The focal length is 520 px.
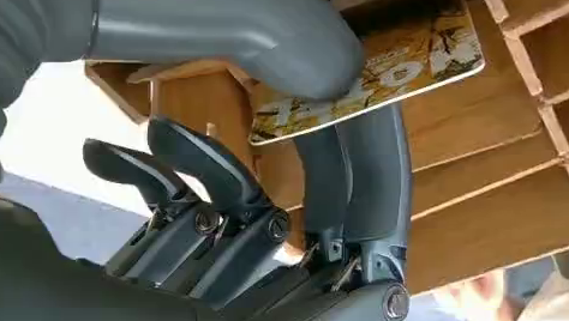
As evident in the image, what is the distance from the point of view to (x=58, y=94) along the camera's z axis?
275 mm

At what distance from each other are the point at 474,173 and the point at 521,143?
0.057 ft

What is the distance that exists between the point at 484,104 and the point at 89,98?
0.664ft

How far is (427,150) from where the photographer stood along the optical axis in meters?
0.167

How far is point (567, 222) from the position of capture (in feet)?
0.537

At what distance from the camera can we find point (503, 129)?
0.511 ft

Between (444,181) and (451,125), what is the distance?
1.9 cm

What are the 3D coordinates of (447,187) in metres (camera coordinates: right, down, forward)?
(0.055, 0.009, 0.169)

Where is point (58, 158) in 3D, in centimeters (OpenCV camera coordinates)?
(-13.2, 0.0, 33.1)

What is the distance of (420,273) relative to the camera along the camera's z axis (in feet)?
0.627

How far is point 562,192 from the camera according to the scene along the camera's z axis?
0.553 ft

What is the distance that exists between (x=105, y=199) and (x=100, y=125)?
0.099 meters

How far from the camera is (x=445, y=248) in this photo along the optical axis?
0.615 ft

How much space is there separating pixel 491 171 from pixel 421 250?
48 mm

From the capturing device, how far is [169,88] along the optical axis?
17.1cm

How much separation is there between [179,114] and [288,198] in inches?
1.83

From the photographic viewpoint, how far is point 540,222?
169 millimetres

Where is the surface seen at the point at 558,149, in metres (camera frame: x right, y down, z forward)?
(0.081, -0.004, 0.145)
